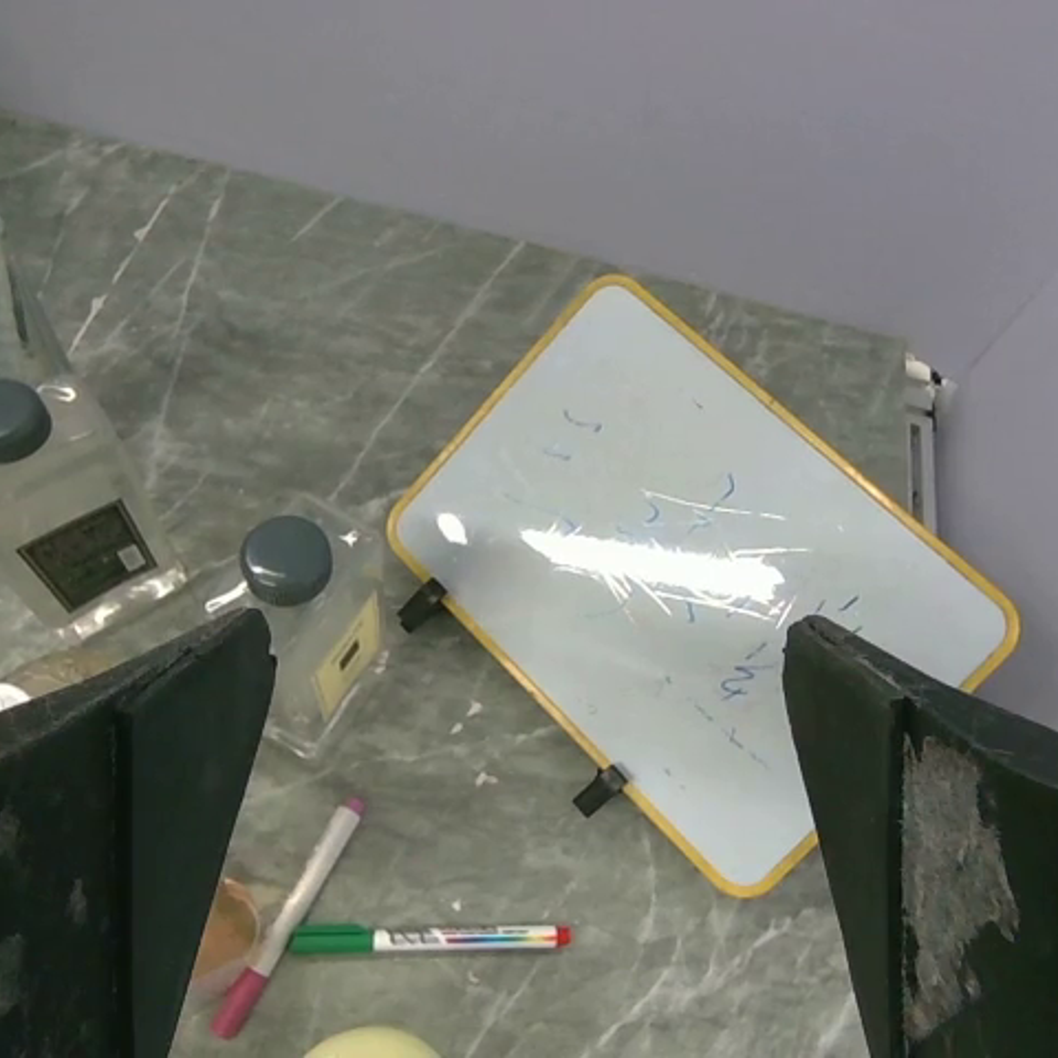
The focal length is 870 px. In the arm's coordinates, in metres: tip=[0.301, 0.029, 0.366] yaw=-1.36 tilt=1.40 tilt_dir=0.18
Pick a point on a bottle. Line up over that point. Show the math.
Bottle: at (27, 468)
Going straight down, the gripper lands at: (457, 888)
Offset right in the image ≈ -0.197 m
Offset up in the image ≈ 0.141 m
Image right, in the arm's axes = (cos(yaw), sin(yaw)) = (cos(-1.36), sin(-1.36)) = (0.209, -0.978)
Image up, in the arm's axes = (-sin(yaw), cos(yaw)) = (0.978, 0.209)
Move = offset right × image right + offset up × image up = -0.197 × (0.209, -0.978) + 0.141 × (0.978, 0.209) = (0.097, 0.222) m
Target = tip + move = (0.301, 0.029) + (0.097, 0.222) = (0.398, 0.251) m
Length of the move = √(0.097² + 0.222²) = 0.242 m
Lined up already (within 0.02 m)? 0.242 ≥ 0.02, so no
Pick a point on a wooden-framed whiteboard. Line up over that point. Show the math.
Wooden-framed whiteboard: at (629, 523)
Going straight down, the gripper lands at: (457, 888)
Offset right in the image ≈ 0.082 m
Offset up in the image ≈ 0.182 m
Image right, in the arm's axes = (cos(yaw), sin(yaw)) = (cos(-1.36), sin(-1.36)) = (0.209, -0.978)
Image up, in the arm's axes = (-sin(yaw), cos(yaw)) = (0.978, 0.209)
Move = offset right × image right + offset up × image up = 0.082 × (0.209, -0.978) + 0.182 × (0.978, 0.209) = (0.195, -0.042) m
Target = tip + move = (0.301, 0.029) + (0.195, -0.042) = (0.496, -0.013) m
Length of the move = √(0.195² + (-0.042)²) = 0.199 m
Lined up already (within 0.02 m)? 0.199 ≥ 0.02, so no
